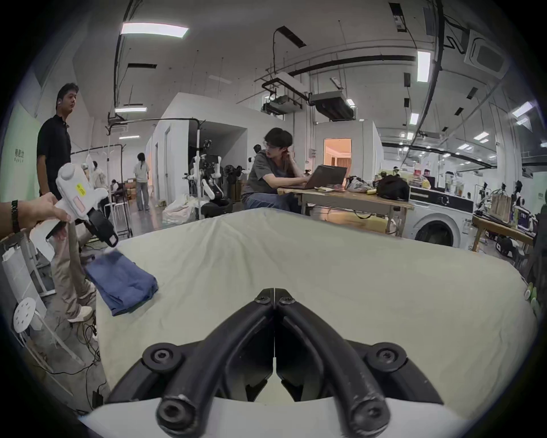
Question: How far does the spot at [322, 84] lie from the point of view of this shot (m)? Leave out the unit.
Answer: 4.78

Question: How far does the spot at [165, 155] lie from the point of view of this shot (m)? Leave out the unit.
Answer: 3.72

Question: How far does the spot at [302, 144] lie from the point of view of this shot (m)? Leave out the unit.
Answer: 5.61

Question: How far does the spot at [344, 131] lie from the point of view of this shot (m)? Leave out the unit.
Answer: 5.12

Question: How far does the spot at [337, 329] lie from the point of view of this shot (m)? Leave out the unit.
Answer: 0.25

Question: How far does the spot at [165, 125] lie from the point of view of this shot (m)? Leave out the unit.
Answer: 3.49

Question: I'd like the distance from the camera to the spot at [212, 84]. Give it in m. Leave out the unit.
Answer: 4.39

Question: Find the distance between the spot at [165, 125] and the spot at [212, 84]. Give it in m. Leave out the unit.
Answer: 2.61

